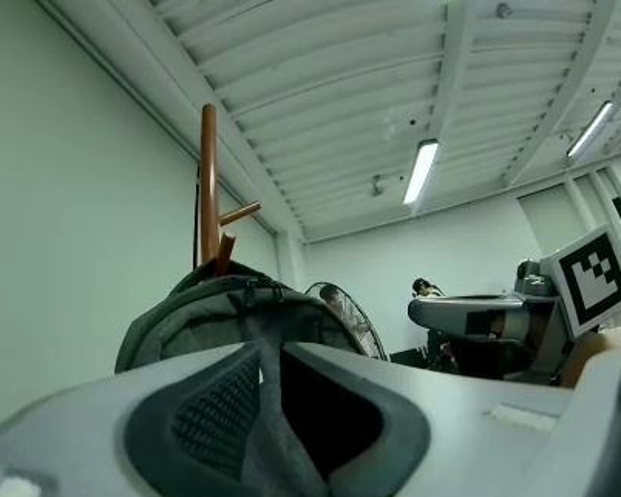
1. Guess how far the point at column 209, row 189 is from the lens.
Roughly 1.2 feet.
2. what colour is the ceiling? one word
White
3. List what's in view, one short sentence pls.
I can see a dark bag, a brown wooden stand, a fan, a robot arm, a black-and-white marker, ceiling lights and the gripper's jaws.
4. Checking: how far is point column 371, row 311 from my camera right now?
About 11.1 feet from the camera.
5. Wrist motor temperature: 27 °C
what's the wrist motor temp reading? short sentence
The wrist motor temperature is 27 °C.
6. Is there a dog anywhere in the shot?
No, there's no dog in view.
